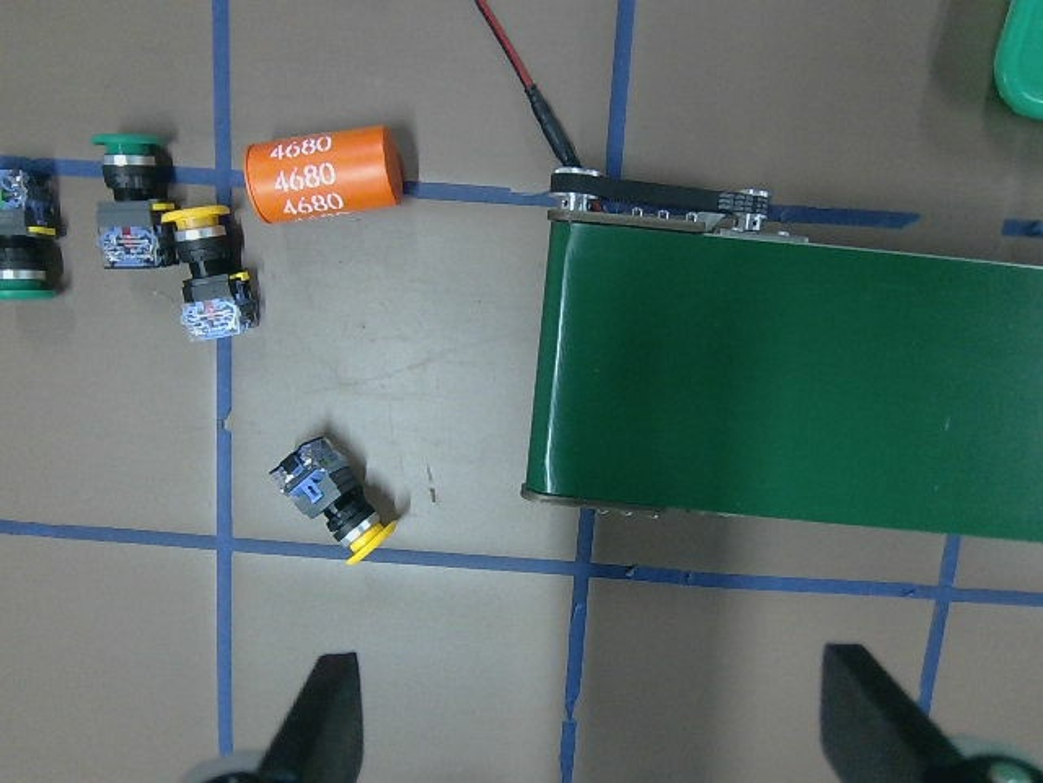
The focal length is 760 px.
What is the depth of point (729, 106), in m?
0.45
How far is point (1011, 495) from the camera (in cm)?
41.2
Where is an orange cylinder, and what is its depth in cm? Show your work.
Position in the image: (316, 175)
Endpoints: (246, 185), (399, 163)
Size in pixels = sqrt((399 - 246)^2 + (185 - 163)^2) = 155 px
Physical size ≈ 8.6 cm
Distance = focal length * physical size / size in pixels = 760 * 8.6 / 155 = 42.2 cm
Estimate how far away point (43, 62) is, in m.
0.46
